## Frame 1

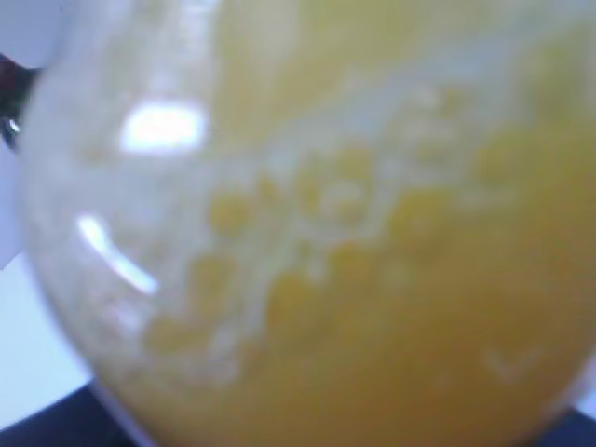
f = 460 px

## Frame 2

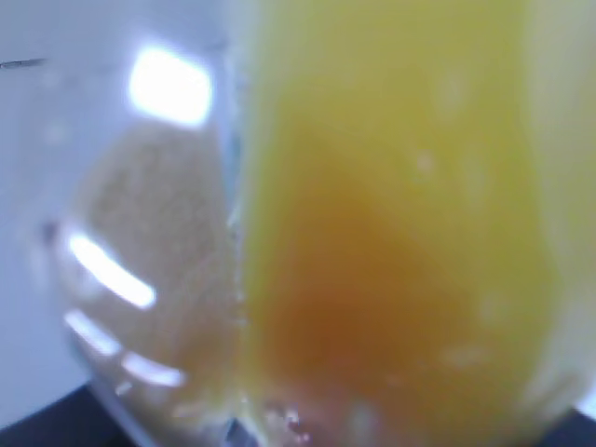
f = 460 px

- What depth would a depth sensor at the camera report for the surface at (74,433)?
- That's 6.3cm.
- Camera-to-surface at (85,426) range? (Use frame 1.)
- Somewhere near 6.5cm.
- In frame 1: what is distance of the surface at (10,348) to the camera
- It's roughly 40.7cm from the lens.
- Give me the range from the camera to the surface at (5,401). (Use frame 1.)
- Somewhere near 38.2cm.
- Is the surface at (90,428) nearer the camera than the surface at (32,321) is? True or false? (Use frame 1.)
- true
